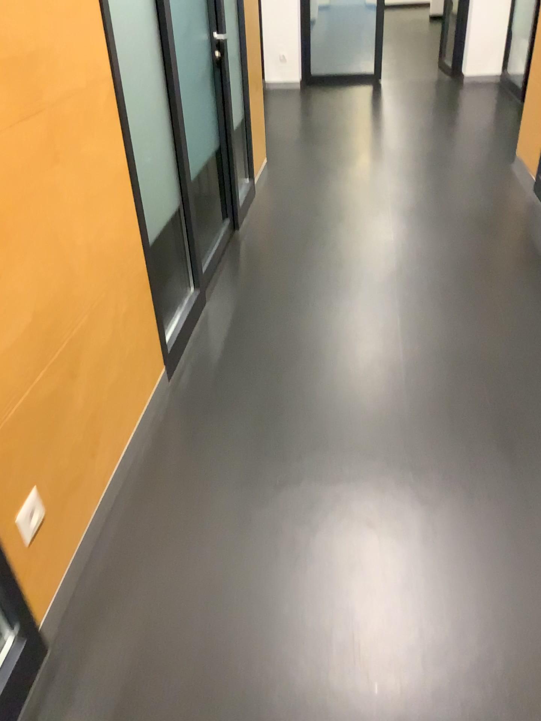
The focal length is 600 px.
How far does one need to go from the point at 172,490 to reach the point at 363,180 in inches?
116

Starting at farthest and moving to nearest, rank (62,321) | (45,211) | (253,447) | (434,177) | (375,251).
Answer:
(434,177)
(375,251)
(253,447)
(62,321)
(45,211)

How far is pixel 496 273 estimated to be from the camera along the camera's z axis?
2.98m

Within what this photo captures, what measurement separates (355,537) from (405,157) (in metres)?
3.52

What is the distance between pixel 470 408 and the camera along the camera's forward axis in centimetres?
207

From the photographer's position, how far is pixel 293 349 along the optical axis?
7.93 feet

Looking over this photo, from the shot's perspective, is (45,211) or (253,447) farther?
(253,447)

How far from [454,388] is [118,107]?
147cm

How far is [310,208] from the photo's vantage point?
376cm

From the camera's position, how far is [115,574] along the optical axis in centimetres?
158

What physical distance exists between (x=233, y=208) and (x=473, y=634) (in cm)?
294

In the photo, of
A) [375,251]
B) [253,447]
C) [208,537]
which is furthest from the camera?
[375,251]

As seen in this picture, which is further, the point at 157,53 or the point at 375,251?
the point at 375,251

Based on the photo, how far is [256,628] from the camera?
1.43m

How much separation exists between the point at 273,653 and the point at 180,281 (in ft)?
4.89

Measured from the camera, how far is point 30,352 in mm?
1295

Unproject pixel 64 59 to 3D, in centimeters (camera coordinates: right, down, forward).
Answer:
(-48, -69, 141)

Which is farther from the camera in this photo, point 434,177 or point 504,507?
point 434,177

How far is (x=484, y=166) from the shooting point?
4270 mm

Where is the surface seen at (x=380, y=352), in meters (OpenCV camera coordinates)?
(0.44, 0.00, 2.37)

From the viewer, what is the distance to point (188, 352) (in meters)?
2.49

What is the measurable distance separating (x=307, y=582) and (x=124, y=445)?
0.72 m

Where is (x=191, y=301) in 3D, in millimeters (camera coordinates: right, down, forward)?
(-352, -233, 2713)
